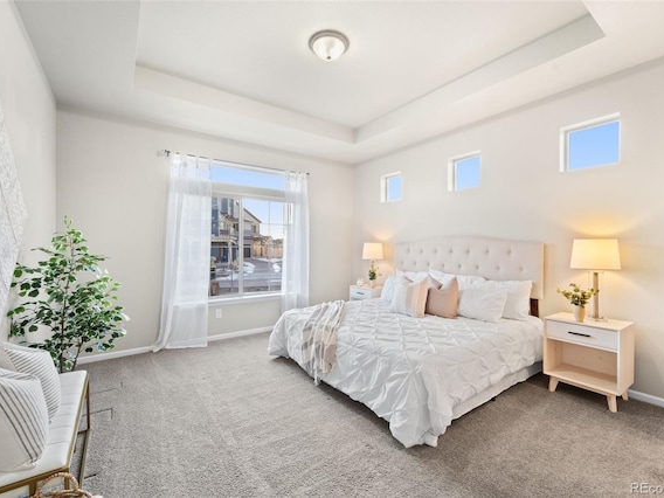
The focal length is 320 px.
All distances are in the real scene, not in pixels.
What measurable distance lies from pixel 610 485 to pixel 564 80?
3063 mm

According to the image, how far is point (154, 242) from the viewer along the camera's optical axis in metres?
3.83

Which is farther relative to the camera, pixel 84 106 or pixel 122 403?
pixel 84 106

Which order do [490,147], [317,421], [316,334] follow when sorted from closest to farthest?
[317,421] → [316,334] → [490,147]

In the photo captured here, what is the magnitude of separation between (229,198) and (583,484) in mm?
4421

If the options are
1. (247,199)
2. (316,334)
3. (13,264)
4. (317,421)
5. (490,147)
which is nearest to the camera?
(13,264)

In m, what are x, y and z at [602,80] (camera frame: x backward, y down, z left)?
(-2.81, -1.50, -2.41)

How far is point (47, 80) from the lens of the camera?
279cm

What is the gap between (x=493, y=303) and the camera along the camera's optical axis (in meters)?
3.02

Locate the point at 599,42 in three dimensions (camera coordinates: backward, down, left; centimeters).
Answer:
(-231, -151, -196)

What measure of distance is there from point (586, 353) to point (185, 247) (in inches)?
173

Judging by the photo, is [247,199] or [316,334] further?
[247,199]

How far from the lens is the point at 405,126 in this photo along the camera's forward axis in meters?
3.88

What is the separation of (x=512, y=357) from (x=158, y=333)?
380 cm

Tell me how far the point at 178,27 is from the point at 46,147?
5.35ft

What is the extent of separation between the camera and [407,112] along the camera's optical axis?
12.2 feet

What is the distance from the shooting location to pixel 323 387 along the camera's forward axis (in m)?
2.84

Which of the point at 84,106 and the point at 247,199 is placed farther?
the point at 247,199

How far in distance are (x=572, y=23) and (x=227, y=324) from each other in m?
4.70

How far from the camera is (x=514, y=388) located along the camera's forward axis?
2789mm

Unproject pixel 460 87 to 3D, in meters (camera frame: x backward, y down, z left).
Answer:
(-3.18, -1.63, -1.29)

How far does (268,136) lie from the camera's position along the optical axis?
4.17 m

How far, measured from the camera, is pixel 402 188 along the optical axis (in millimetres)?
4711
